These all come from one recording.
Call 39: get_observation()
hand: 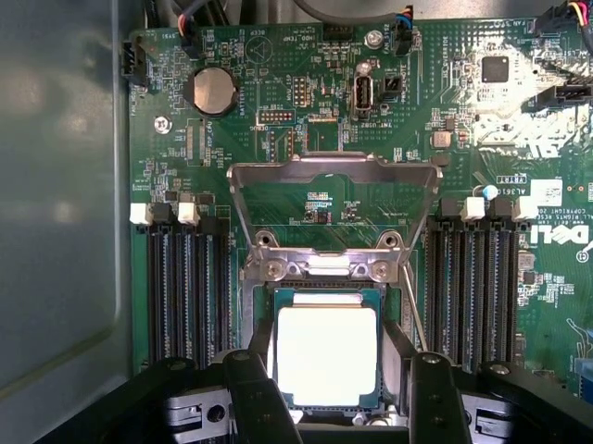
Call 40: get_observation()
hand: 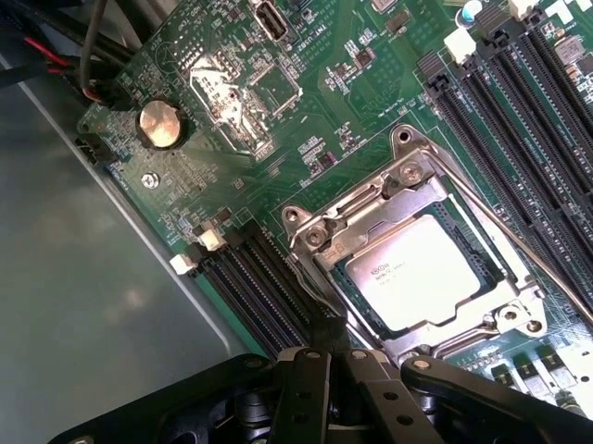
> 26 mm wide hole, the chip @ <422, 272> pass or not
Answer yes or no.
No
